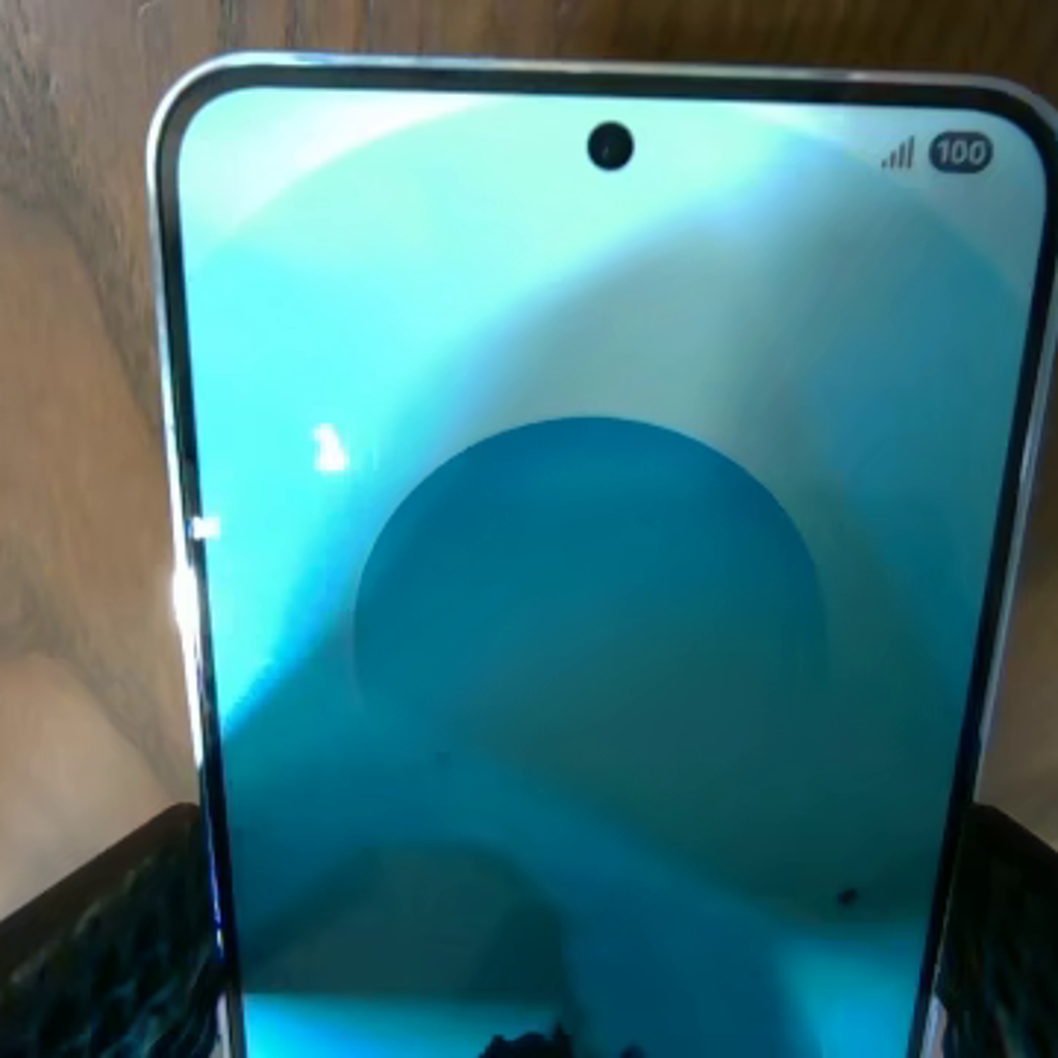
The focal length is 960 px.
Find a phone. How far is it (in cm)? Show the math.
Pixel: (609, 318)
Endpoints: (177, 556), (1015, 556)
Apparent span = 1015 - 177 = 838 px
Actual span ≈ 7.1 cm
Depth = focal length × actual span / apparent span = 960 × 7.1 / 838 = 8.1 cm
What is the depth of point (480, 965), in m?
0.09
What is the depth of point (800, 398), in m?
0.08
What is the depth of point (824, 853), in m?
0.09
